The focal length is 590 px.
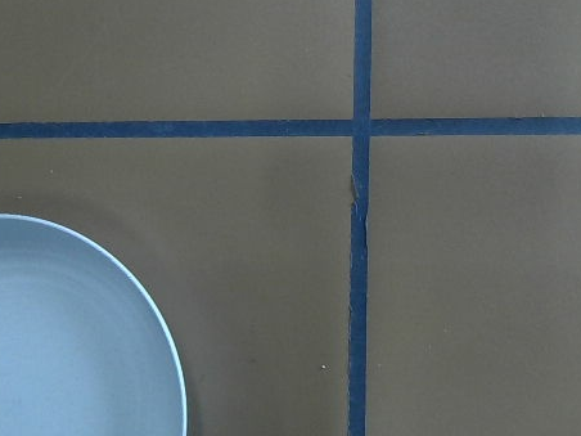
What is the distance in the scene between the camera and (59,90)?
386 millimetres

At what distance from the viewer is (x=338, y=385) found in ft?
1.143

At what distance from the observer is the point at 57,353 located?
0.374 m

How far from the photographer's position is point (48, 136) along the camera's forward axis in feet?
1.269

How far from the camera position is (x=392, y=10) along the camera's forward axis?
13.92 inches

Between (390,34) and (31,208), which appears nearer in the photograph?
(390,34)

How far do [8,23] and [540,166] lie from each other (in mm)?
344

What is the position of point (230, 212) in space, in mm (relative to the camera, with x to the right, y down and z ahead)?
(-36, -3, 364)

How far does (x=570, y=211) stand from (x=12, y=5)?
0.369 meters

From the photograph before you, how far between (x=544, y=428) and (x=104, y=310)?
266 mm

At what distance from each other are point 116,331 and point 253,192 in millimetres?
117

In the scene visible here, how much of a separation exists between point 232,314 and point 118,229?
8.8 centimetres

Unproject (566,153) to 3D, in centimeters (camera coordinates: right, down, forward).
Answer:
(15.9, -3.7, 33.3)

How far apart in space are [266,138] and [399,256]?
107 millimetres

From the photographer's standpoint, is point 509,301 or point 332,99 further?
point 332,99

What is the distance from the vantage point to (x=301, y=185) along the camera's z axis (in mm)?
358

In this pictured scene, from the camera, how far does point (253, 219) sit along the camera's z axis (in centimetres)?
36.2

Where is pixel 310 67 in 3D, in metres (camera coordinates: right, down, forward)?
(0.012, -0.091, 0.360)

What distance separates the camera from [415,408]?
1.117 ft

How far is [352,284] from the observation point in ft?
1.147

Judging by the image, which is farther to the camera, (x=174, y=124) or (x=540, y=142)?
(x=174, y=124)
